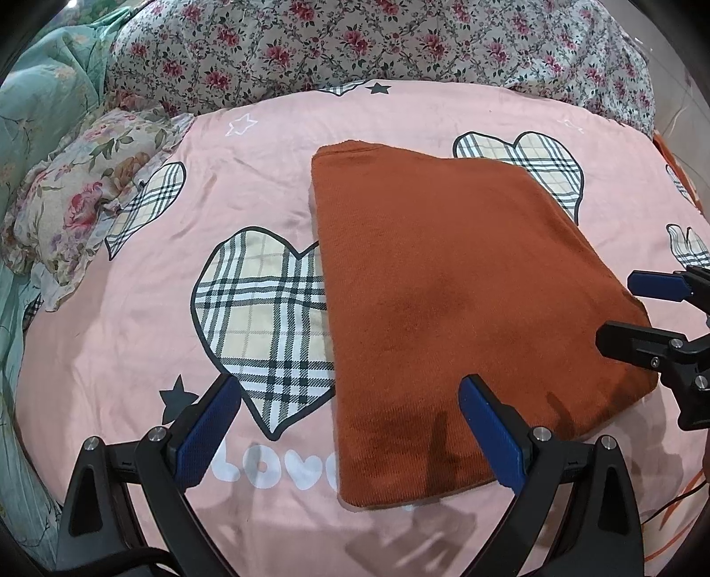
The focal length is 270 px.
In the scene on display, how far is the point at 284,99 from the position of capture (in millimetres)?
391

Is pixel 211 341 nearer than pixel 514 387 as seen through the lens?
No

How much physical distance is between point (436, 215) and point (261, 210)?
0.189m

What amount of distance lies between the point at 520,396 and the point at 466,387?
2.39 inches

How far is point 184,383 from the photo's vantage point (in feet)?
0.619

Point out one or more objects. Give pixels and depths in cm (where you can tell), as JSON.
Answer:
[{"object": "smooth pink sheet", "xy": [132, 310], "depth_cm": 23.1}, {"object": "rust-orange garment", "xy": [443, 289], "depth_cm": 16.8}, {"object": "frilled floral pillow", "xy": [89, 190]}]

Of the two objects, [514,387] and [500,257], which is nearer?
[514,387]

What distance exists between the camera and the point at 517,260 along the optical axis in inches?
6.86

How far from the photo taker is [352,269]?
18.1 centimetres

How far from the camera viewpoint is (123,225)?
32.3 centimetres

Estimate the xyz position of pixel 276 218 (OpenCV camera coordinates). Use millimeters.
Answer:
(-77, -85, 274)

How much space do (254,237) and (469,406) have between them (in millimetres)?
242

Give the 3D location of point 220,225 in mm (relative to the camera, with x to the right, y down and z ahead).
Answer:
(-148, -83, 281)

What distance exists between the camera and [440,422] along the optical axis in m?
0.132

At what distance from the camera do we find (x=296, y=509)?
136 millimetres

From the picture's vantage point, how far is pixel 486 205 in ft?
0.682

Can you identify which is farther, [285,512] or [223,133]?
[223,133]

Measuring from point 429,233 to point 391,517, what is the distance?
0.649 feet
